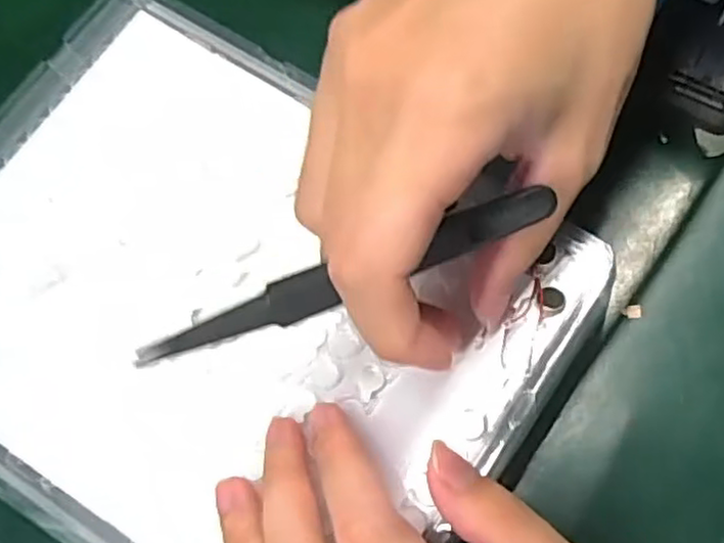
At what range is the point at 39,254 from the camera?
27.9 cm

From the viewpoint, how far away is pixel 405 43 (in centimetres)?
17.7

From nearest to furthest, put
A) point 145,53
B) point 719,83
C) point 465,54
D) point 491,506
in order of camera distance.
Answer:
point 465,54
point 491,506
point 719,83
point 145,53

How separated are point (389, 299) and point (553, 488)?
12.0 centimetres

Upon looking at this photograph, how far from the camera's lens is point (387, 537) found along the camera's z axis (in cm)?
18.2

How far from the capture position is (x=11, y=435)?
10.09 inches

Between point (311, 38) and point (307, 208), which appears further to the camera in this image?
point (311, 38)

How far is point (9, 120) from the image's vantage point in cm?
29.7

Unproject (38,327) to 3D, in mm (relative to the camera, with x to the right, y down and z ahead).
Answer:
(-106, 21, 269)

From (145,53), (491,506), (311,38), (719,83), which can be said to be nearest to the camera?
(491,506)

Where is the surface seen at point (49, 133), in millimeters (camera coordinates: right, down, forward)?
(-108, -47, 294)

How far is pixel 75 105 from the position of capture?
0.976 ft

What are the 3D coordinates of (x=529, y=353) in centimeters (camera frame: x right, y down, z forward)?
(5.5, 2.7, 22.2)

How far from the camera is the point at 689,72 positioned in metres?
0.263

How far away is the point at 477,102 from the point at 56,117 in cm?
18.8

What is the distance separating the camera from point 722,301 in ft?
0.832

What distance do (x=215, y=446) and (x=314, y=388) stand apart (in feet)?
0.122

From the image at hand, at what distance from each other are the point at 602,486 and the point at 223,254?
15.8cm

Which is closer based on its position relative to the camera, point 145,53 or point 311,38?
point 145,53

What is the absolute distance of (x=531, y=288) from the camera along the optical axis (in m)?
0.230

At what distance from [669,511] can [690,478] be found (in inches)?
0.58

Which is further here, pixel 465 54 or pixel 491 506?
pixel 491 506
